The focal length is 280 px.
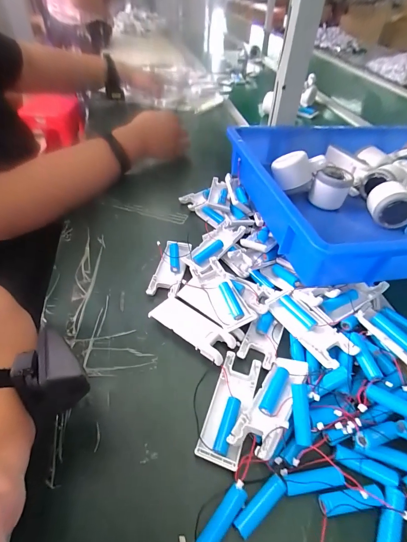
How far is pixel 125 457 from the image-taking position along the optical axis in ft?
0.863

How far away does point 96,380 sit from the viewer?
12.04 inches

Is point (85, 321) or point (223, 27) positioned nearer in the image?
point (85, 321)

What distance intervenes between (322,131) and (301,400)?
0.498 meters

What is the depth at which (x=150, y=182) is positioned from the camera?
1.870 feet

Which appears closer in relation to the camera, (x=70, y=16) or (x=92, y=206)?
(x=92, y=206)

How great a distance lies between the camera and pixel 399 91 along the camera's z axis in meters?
1.006

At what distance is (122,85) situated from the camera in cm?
85.0

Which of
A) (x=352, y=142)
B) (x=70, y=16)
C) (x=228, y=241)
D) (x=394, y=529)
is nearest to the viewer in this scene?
(x=394, y=529)

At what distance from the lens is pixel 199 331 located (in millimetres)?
327

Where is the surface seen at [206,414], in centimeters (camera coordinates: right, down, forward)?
(0.3, 14.2, 28.1)

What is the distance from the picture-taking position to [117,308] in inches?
14.49

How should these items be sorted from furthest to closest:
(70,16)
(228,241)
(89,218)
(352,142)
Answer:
(70,16) → (352,142) → (89,218) → (228,241)

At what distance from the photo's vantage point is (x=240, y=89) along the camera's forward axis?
3.627ft

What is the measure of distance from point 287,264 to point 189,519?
0.299 metres

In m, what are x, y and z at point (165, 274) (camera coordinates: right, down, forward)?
(-0.054, 0.005, 0.398)

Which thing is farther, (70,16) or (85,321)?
(70,16)

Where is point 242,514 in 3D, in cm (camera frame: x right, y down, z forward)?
(3.1, 19.4, 22.7)

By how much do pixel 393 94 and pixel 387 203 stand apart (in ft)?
3.015

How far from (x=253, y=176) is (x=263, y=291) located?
26.3 cm

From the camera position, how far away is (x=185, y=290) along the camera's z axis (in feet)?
1.222

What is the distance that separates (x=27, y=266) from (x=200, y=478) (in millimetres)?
571

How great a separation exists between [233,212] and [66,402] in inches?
14.26
